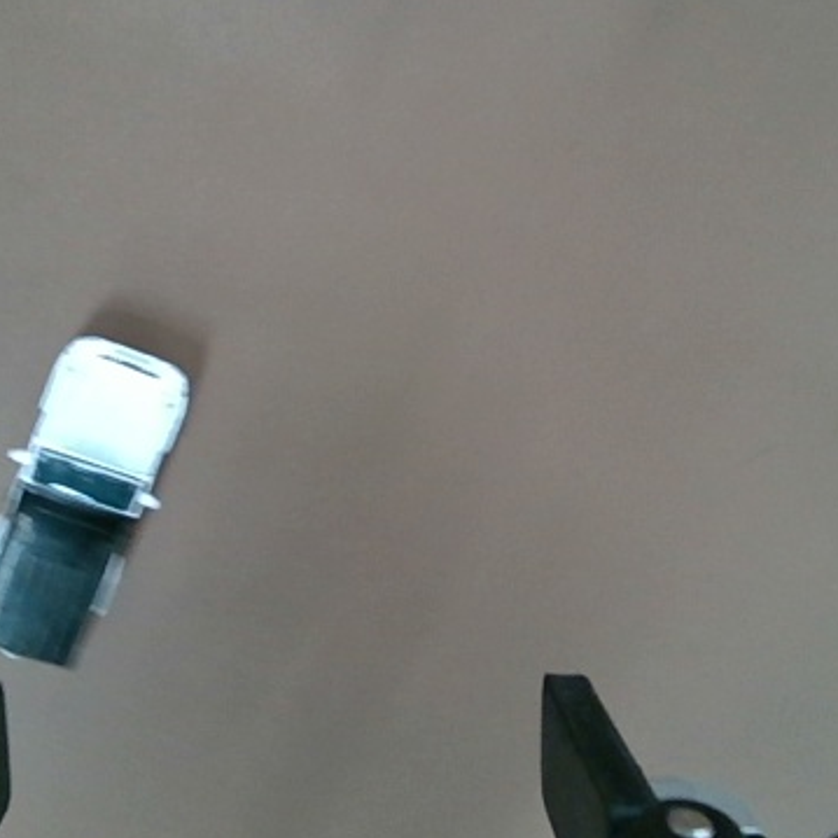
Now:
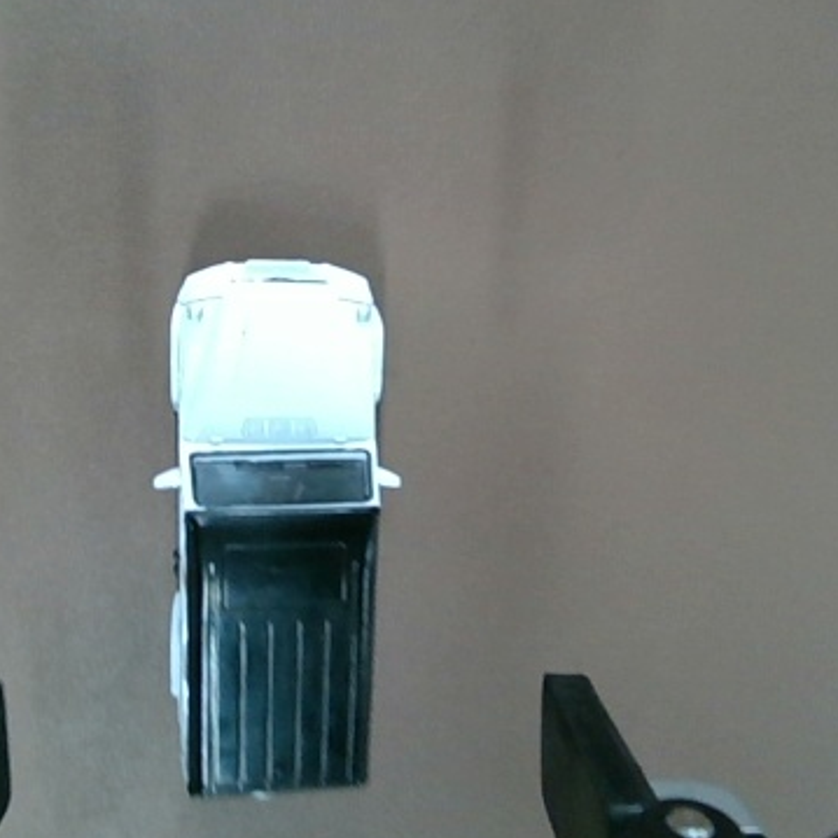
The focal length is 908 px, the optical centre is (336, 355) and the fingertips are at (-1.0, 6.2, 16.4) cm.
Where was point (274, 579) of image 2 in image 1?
[60, 537]
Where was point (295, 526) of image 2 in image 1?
[82, 512]
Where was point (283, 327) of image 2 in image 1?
[120, 395]
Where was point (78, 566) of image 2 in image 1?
out of view
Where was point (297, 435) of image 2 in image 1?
[106, 458]
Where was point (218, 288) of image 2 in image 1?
[91, 357]
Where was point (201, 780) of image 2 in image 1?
out of view
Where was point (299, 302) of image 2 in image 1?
[136, 383]
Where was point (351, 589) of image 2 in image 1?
[101, 558]
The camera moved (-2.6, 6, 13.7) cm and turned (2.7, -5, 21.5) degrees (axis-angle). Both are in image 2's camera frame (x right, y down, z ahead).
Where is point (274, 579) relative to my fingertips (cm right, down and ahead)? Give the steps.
In image 1: (60, 537)
Lens distortion: small
Without the rotation = (60, 537) rotated by (-2.7, 5, -21.5) degrees = (232, 651)
Shift in y = 651 - 579 = 72 px
Pixels from centre = 651 - 355 = 296 px
Depth = (focal length * move down - pixels from centre * move ahead) / shift = (908 * 6 - 296 * 13.7) / 72 = (5448 - 4055.2) / 72 = 1392.8 / 72 = 19.3 cm
Right of the camera = (x - centre x) * depth / focal length = (274 - 336) * 19.3 / 908 = -1.3 cm
Down from the camera = (y - centre y) * depth / focal length = (579 - 355) * 19.3 / 908 = 4.8 cm
Offset = (right, down, depth) - fingertips = (-1.3, 4.8, 19.3) - (-1.0, 6.2, 16.4) = (-0.3, -1.4, 2.9) cm
If I closed now, would that point be between the fingertips? no
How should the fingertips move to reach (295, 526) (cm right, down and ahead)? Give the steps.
In image 1: (82, 512)
Lens distortion: small
Without the rotation = (82, 512) rotated by (-2.7, 5, -21.5) degrees = (243, 620)
Shift in y = 620 - 526 = 94 px
Pixels from centre = 620 - 355 = 265 px
Depth = (focal length * move down - pixels from centre * move ahead) / shift = (908 * 6 - 265 * 13.7) / 94 = (5448 - 3630.5) / 94 = 1817.5 / 94 = 19.3 cm
Right of the camera = (x - centre x) * depth / focal length = (295 - 336) * 19.3 / 908 = -0.9 cm
Down from the camera = (y - centre y) * depth / focal length = (526 - 355) * 19.3 / 908 = 3.6 cm
Offset = (right, down, depth) - fingertips = (-0.9, 3.6, 19.3) - (-1.0, 6.2, 16.4) = (0.1, -2.6, 2.9) cm
If I closed now, would that point be between the fingertips? no
